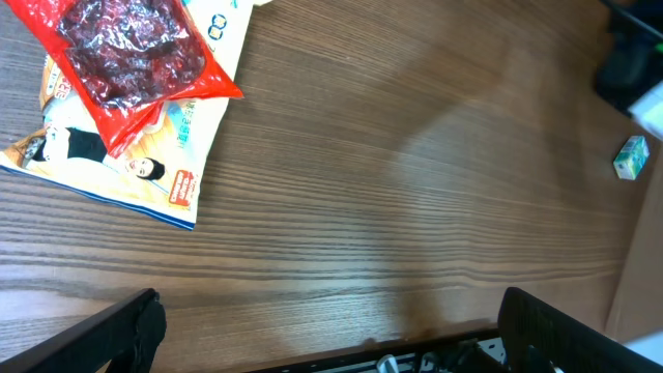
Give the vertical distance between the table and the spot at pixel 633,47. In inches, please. 5.5 in.
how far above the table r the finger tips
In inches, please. 9.9 in.
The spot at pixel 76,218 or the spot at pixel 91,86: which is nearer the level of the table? The spot at pixel 76,218.
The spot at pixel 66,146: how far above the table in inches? 1.8 in.
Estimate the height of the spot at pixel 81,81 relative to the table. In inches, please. 2.1 in.
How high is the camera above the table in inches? 12.9 in.
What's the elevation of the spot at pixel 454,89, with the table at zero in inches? 0.0 in.
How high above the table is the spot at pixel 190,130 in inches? 1.5 in.
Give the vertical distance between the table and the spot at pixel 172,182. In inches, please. 1.8 in.
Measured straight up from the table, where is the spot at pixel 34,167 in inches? 1.6 in.
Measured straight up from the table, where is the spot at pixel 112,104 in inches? 2.3 in.
